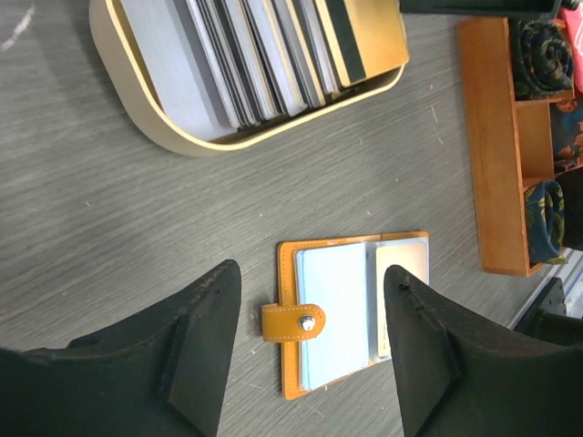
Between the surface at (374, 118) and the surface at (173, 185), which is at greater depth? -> The surface at (374, 118)
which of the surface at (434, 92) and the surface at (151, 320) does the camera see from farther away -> The surface at (434, 92)
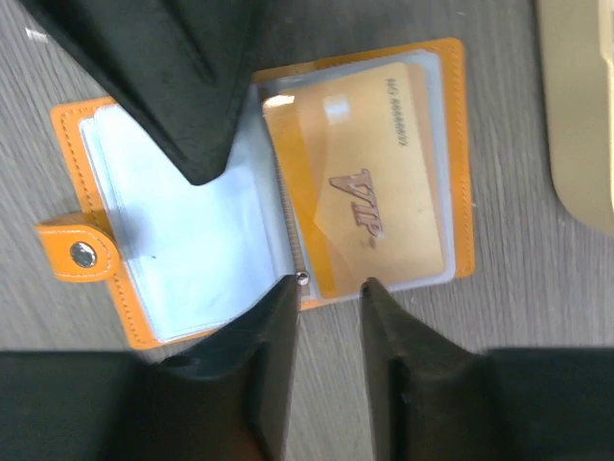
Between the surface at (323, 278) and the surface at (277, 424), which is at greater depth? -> The surface at (323, 278)
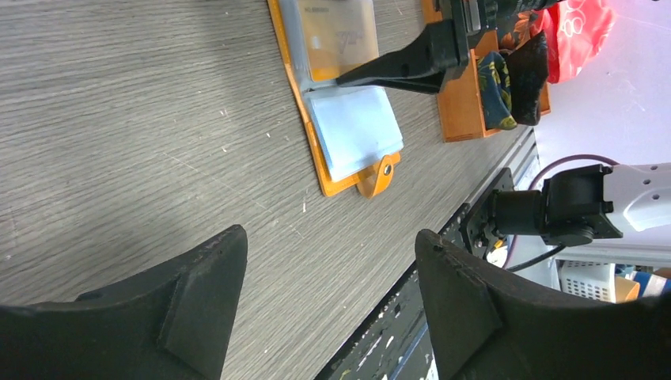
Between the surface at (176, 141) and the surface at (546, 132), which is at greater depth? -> The surface at (546, 132)
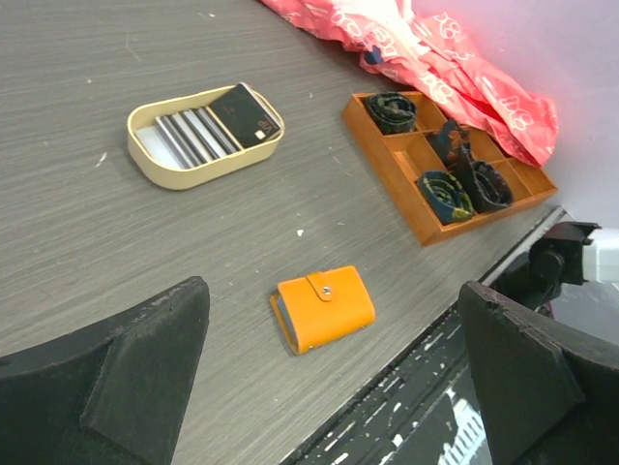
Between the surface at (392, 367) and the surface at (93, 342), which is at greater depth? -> The surface at (392, 367)
